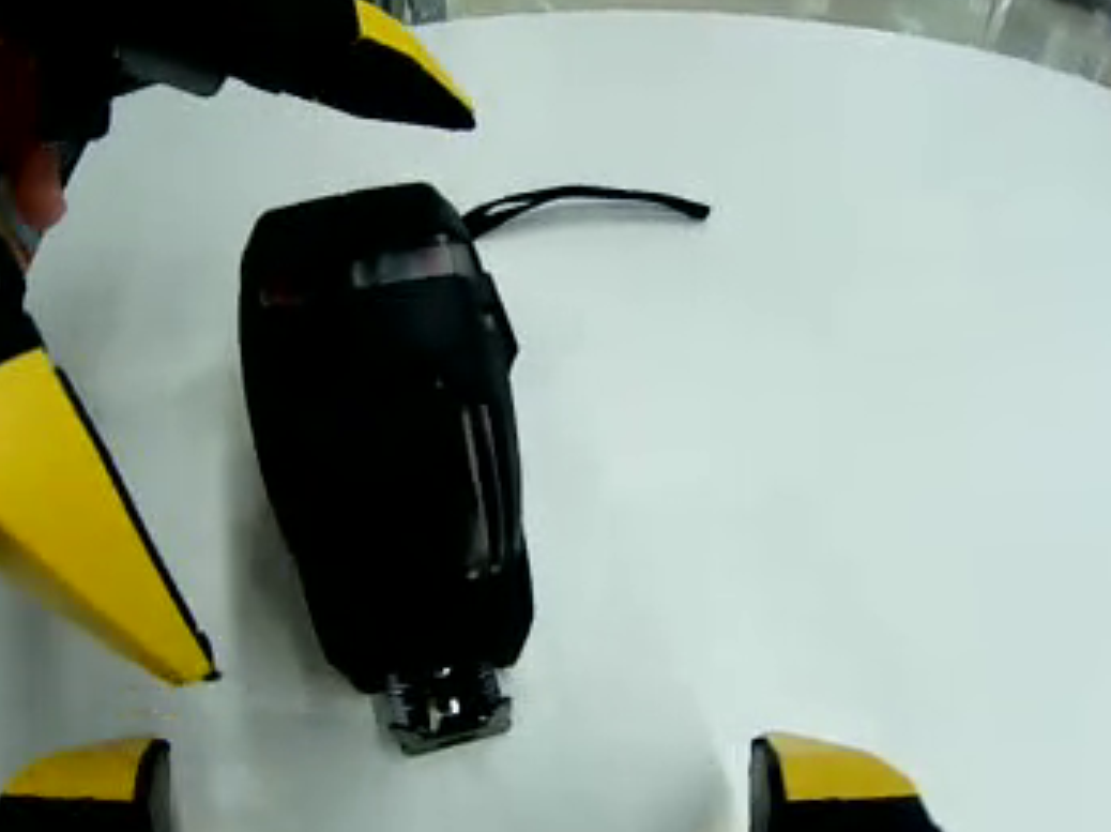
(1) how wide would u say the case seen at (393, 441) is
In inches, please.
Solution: Approximately 1.7 in.
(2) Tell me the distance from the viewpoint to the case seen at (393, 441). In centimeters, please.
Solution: Approximately 10.8 cm.
